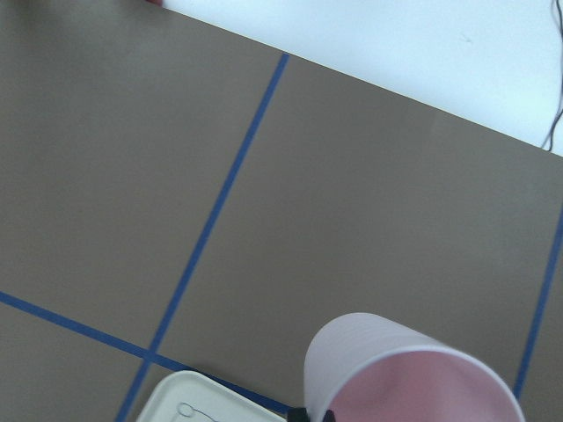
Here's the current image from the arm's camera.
From the viewpoint of this photo, the pink cup @ [413, 374] is nineteen centimetres away.
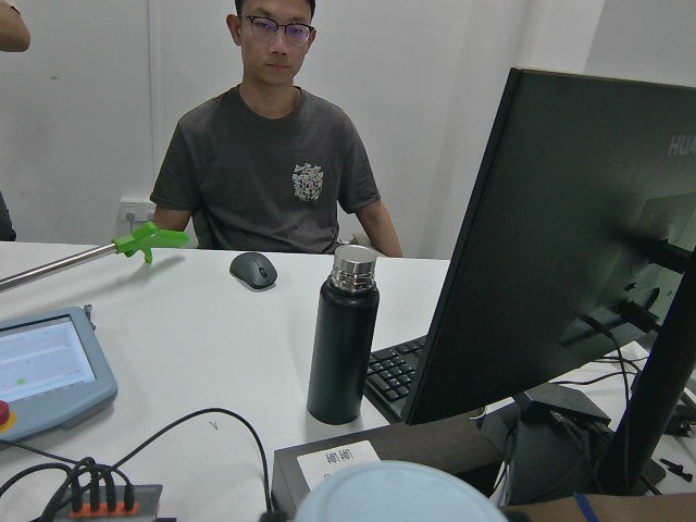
From the viewpoint of this photo, the monitor @ [576, 238] is forty-three centimetres away.
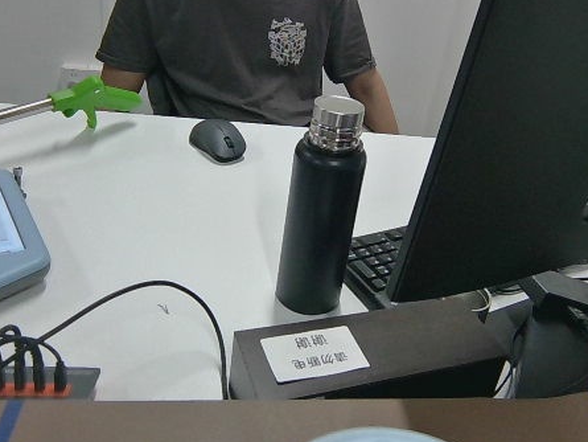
From the viewpoint of this photo, the spot at [90, 147] is ninety centimetres away.
